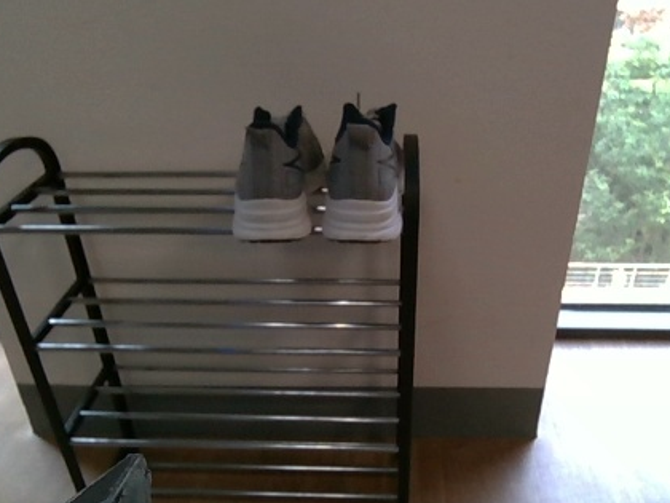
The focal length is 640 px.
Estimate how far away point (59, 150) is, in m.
0.769
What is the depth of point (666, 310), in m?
1.497
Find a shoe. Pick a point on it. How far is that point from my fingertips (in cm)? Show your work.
Where the fingertips would meet: pixel (412, 479), depth ≈ 10.0 cm
Shoe: pixel (364, 178), depth ≈ 65.4 cm
Forward = object depth − fingertip depth = 65.4 − 10.0 = 55.4 cm
Right of the fingertips ≈ -0.6 cm
Down from the fingertips ≈ -18.5 cm
Straight-line distance = √(forward² + right² + down²) = √(55.4² + (-0.6)² + (-18.5)²) = 58.4 cm
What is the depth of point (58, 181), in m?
0.786
